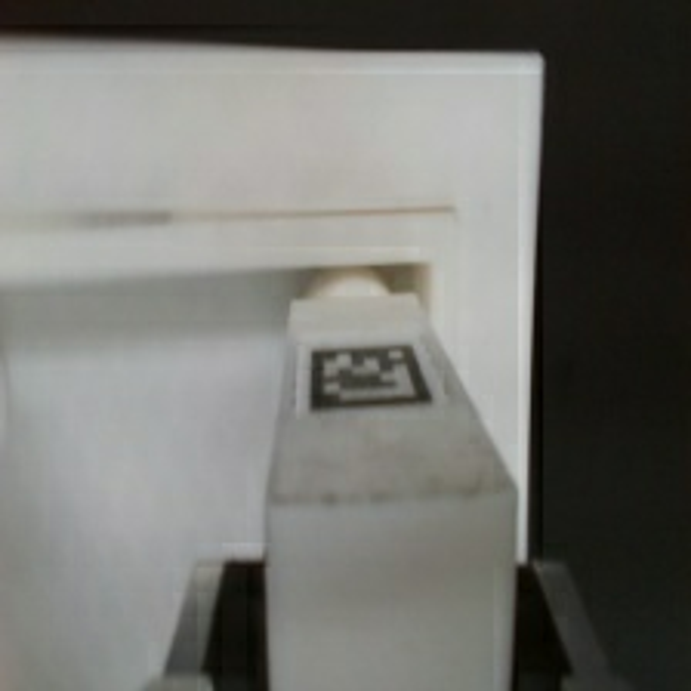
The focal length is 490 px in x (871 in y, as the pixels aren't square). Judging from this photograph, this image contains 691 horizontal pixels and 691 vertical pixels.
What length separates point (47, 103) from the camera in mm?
113

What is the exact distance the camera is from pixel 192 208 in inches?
4.64

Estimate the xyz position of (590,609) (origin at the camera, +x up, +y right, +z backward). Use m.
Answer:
(-0.052, 0.083, -0.169)

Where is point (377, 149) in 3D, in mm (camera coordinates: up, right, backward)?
(26, 7, -120)

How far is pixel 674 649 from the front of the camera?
17.4 centimetres

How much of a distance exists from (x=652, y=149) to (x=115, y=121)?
0.500 feet

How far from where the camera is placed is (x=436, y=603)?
6.6 centimetres

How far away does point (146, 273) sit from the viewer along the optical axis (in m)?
0.12

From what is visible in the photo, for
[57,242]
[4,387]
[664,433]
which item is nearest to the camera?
[57,242]

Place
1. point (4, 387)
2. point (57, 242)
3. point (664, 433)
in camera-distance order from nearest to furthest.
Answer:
1. point (57, 242)
2. point (4, 387)
3. point (664, 433)

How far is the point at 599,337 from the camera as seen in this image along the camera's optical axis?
0.515ft

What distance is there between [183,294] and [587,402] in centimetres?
12.9

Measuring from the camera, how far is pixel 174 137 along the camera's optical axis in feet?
0.38

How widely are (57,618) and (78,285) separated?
6.0 cm

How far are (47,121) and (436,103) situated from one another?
9.2cm

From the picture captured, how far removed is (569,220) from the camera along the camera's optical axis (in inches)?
5.96

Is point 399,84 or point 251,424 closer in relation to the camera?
point 399,84

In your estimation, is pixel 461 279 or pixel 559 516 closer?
pixel 461 279

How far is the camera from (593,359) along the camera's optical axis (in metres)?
0.16

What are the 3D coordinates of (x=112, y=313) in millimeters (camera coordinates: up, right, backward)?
(4, -69, -142)

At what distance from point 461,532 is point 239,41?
105 millimetres

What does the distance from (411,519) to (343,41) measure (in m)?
0.10

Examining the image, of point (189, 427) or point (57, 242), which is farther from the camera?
point (189, 427)
